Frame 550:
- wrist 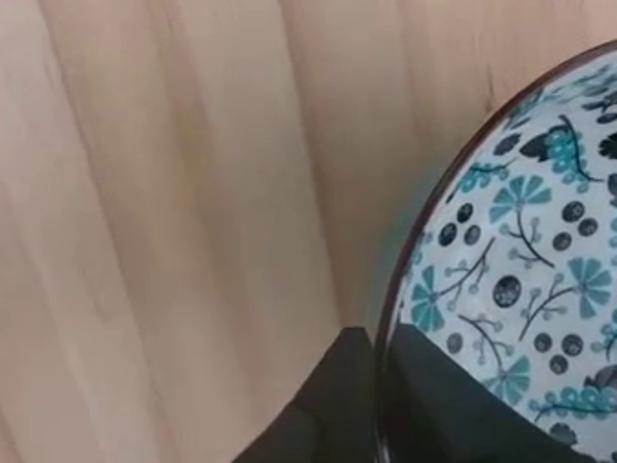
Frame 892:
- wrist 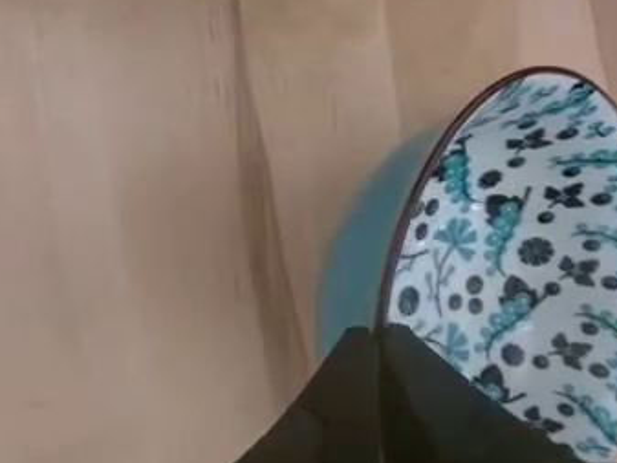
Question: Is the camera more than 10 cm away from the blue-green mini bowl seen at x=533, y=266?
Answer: yep

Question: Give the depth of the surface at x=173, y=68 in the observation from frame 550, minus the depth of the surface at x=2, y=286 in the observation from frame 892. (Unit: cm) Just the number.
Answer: -4.3

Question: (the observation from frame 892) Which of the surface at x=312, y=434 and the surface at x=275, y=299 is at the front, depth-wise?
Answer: surface at x=312, y=434

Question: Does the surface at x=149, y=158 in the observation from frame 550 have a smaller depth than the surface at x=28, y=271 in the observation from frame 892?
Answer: yep

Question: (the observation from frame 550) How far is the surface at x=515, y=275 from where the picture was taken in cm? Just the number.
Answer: 15.8

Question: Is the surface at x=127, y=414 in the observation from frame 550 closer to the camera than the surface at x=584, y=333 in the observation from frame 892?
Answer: yep

